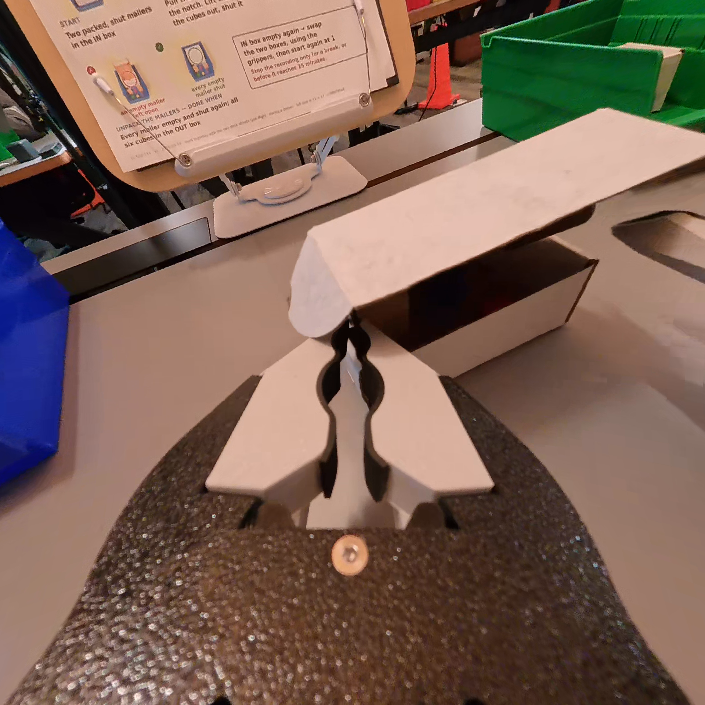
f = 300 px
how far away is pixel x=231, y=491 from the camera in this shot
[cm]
6.4cm.
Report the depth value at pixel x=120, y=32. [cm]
26.0cm.
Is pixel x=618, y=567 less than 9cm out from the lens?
No.
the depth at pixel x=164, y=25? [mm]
263mm.
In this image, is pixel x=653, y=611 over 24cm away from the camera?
No.
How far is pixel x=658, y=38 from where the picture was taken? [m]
0.377m.
